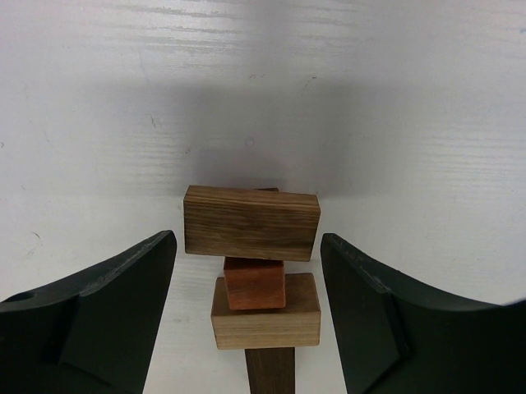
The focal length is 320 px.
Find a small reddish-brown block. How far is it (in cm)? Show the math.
Location: (256, 283)
Opposite edges: (226, 284), (285, 282)
Apparent span = √((285 − 226)² + (284 − 282)²) = 59 px
Physical span ≈ 2.9 cm
Depth = focal length × physical span ÷ apparent span = 320 × 2.9 ÷ 59 = 15.7 cm
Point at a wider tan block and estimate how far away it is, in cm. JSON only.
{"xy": [265, 322], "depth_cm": 17.3}
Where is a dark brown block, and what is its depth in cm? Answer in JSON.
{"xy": [251, 223], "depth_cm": 14.1}
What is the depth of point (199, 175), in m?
0.161
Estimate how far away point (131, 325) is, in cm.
10.2
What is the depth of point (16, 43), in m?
0.131
